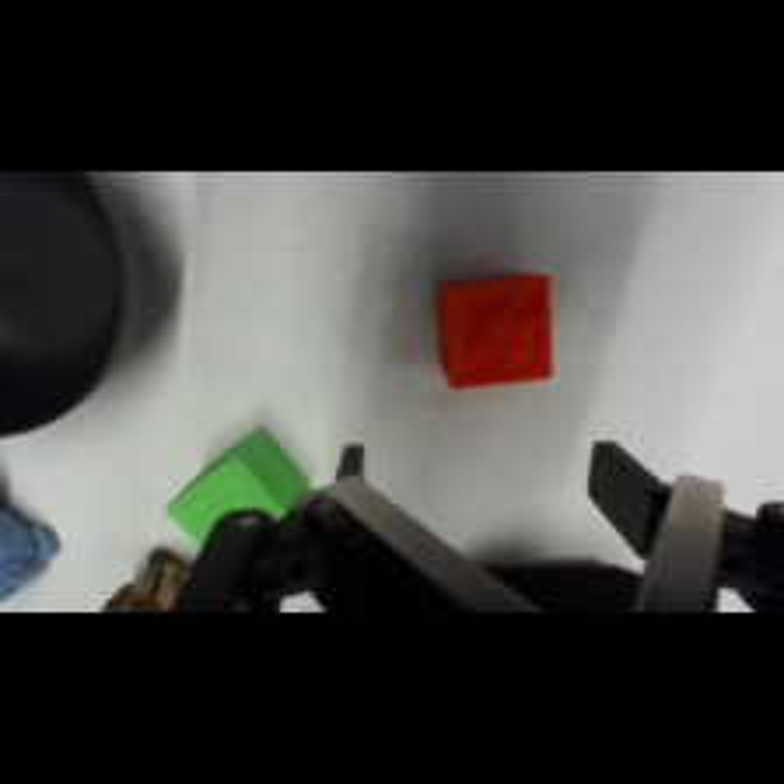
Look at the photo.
[request] In a mirrored, selfie-style preview of this shot, which way from the red cube at (498,330) is the green cube at (257,474): right or left?
[reply] right
[request] If a robot used the green cube at (257,474)'s position as its estimate of where the red cube at (498,330) is, which way would that estimate be off in the image, right or left?
[reply] left
